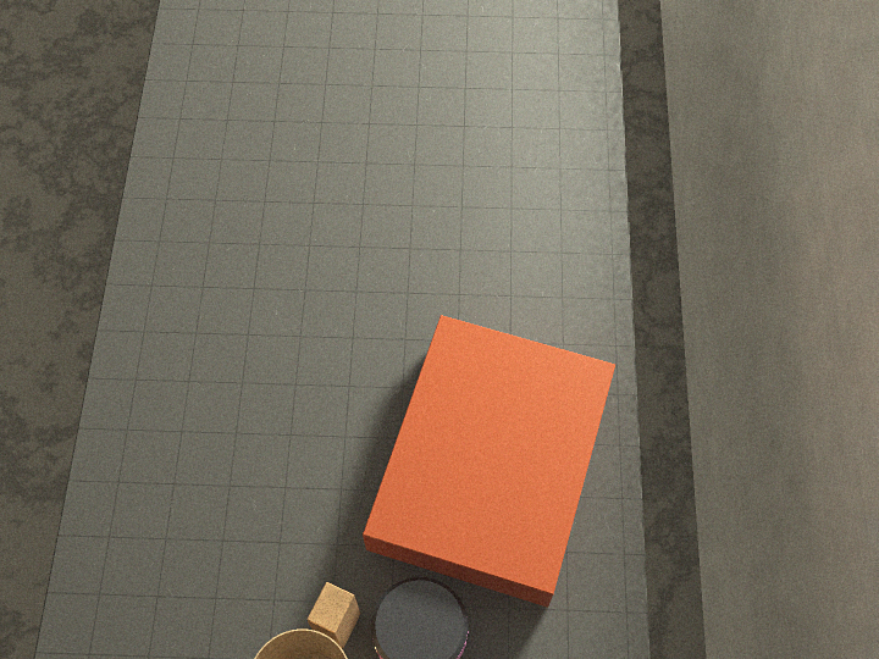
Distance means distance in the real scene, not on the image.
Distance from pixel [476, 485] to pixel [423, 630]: 14 centimeters
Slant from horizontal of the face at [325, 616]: 0 deg
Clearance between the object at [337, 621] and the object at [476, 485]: 5 centimeters
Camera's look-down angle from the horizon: 64 deg
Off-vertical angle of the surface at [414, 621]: 90 deg
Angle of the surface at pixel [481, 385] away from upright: 90 deg
